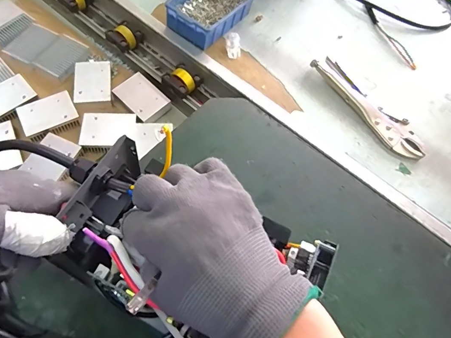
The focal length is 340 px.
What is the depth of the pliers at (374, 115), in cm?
53.8
